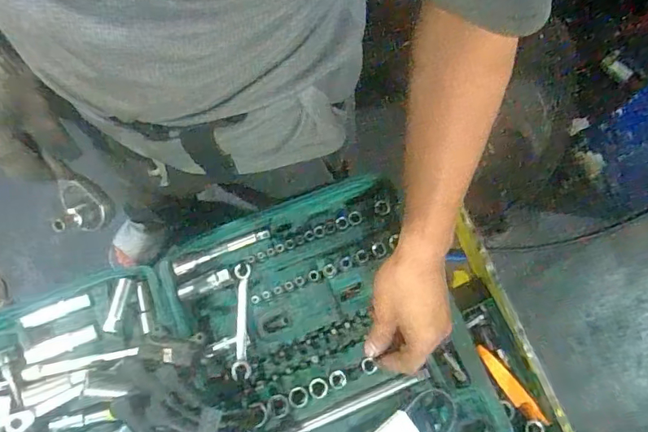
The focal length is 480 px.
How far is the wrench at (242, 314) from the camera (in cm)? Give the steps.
Edge pixels: (241, 264), (241, 378)
True size across the view ≈ 13.9 cm
Size in the image = 378 - 264 = 114 px
Depth = focal length × true size / size in the image = 480 × 13.9 / 114 = 58.5 cm
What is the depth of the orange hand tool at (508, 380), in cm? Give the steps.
Edge pixels: (477, 345), (545, 425)
True size across the view ≈ 14.0 cm
Size in the image = √((545 - 477)² + (425 - 345)²) = 105 px
Depth = focal length × true size / size in the image = 480 × 14.0 / 105 = 64.0 cm
